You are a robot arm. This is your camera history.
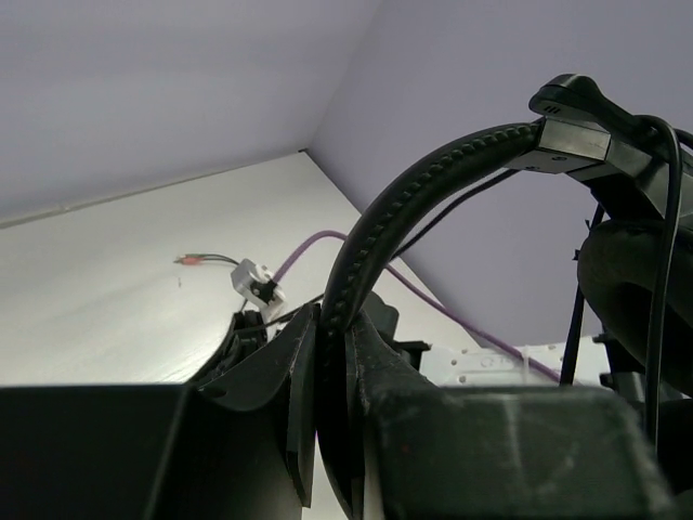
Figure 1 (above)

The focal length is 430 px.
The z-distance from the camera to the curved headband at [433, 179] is 12.0 cm.
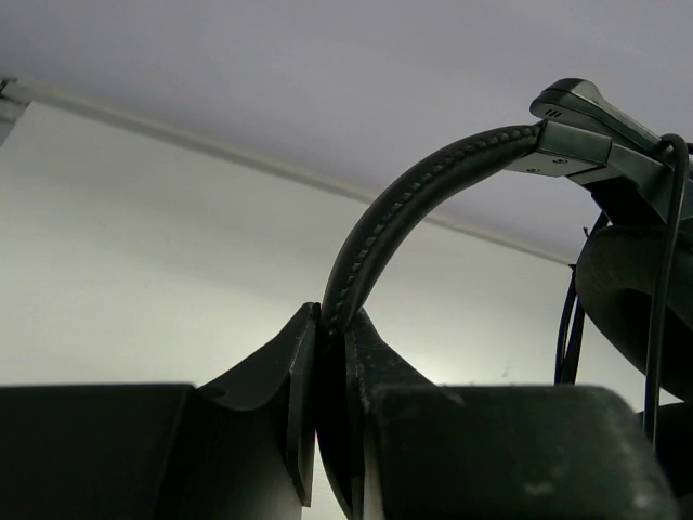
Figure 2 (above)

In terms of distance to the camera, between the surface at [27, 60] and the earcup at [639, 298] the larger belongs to the surface at [27, 60].
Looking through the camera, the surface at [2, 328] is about 40.3 cm away.
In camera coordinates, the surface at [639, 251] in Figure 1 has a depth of 14.2 cm.
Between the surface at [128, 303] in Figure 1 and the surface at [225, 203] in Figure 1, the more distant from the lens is the surface at [225, 203] in Figure 1.
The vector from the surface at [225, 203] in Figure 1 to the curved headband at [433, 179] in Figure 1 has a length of 74.9 cm.
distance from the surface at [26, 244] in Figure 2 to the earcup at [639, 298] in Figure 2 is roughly 52.9 cm
